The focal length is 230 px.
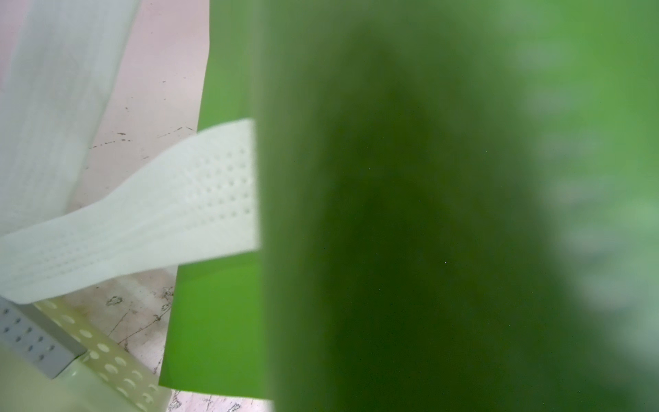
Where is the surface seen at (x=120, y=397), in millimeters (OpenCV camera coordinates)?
(-101, 91, 114)

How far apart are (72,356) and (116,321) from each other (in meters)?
0.085

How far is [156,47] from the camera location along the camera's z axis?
0.241 metres

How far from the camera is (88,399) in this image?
0.359 ft

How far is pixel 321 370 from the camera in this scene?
62mm

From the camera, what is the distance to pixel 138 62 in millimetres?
231

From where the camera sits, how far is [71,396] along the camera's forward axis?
10.8 centimetres

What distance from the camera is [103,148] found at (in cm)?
20.2

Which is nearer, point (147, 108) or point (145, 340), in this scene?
point (145, 340)

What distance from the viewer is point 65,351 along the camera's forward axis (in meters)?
0.110

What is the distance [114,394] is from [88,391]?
0.035ft

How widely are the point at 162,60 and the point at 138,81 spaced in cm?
3.3

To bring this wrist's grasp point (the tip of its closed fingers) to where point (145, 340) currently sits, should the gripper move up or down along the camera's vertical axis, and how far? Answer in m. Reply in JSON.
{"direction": "down", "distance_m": 0.054}

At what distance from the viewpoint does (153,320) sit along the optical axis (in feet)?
0.622

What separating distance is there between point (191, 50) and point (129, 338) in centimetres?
26.8

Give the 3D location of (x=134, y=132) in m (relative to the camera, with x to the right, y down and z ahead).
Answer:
(-0.178, -0.060, 0.215)

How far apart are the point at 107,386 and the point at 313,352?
0.118m

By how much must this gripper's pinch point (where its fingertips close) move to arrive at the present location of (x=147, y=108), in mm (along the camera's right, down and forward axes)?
(-173, -135, 129)

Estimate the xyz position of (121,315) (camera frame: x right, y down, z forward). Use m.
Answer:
(-0.162, 0.085, 0.183)

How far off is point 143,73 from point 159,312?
214mm

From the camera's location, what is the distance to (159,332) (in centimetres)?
18.9
